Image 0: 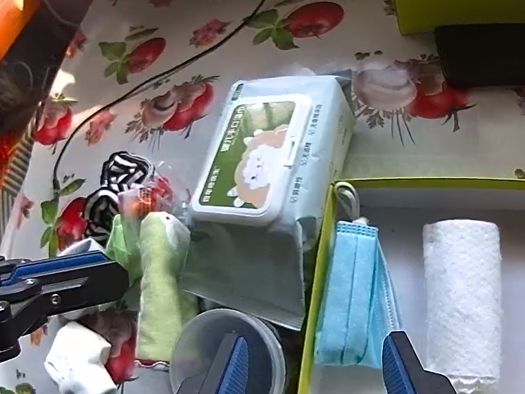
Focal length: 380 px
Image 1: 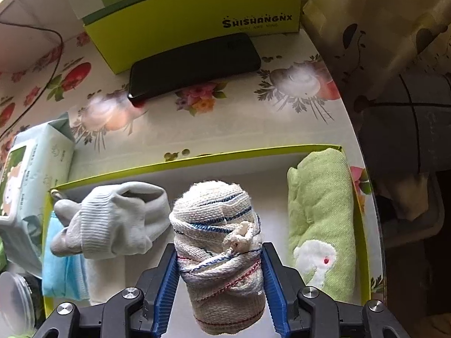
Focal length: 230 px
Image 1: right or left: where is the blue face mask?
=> left
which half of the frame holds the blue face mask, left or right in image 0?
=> right
